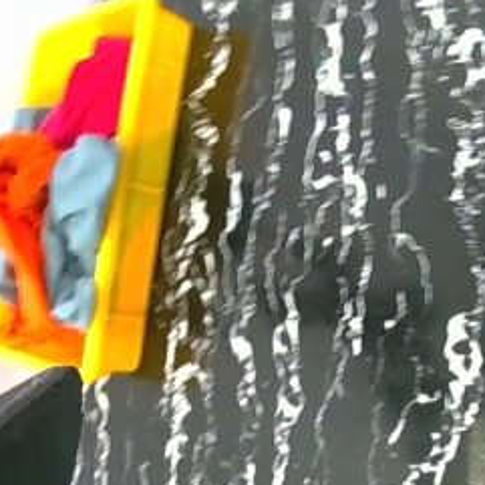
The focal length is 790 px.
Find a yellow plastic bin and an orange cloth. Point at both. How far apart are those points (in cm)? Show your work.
Yellow plastic bin: pixel (135, 15), depth: about 76.2 cm
Orange cloth: pixel (7, 196), depth: about 73.5 cm
Gap across the image: about 21.2 cm
Depth gap = 76.2 - 73.5 = 2.7 cm
Total distance = sqrt(gap across the image^2 + depth gap^2) = sqrt(21.2^2 + 2.7^2) = 21.4 cm
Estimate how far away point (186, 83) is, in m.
0.767
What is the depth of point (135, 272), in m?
0.739
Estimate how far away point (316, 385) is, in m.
0.577
